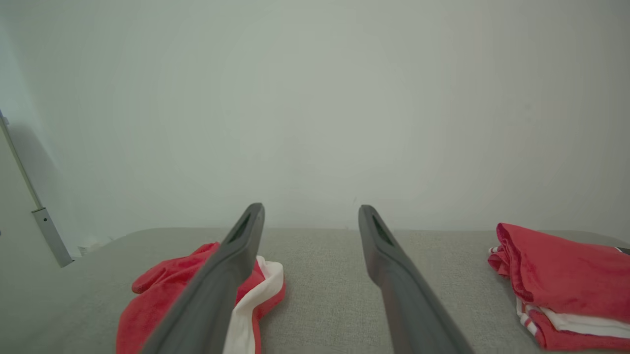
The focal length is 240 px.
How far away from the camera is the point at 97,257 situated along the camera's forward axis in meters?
0.484

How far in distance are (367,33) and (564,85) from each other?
0.401 meters

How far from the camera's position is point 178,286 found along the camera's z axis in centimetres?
22.3

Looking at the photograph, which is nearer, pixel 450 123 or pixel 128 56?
pixel 450 123

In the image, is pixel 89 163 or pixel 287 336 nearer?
pixel 287 336

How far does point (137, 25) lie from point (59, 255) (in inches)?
37.66

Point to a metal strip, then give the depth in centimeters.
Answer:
[49,236], 91.8 centimeters

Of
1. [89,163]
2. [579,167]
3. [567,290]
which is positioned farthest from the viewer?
[89,163]

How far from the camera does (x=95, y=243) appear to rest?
1006 millimetres

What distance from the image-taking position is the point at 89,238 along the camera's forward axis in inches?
39.89

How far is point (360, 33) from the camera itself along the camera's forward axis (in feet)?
1.692

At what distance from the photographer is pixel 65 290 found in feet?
1.233

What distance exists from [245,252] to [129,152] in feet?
3.087

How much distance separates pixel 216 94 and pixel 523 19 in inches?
27.29

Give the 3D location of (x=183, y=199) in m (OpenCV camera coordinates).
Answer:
(-0.432, 0.012, 0.794)

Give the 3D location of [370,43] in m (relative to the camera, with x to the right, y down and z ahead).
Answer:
(0.119, -0.330, 0.517)

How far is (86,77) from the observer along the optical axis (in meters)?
0.744

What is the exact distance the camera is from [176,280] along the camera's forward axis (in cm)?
22.4
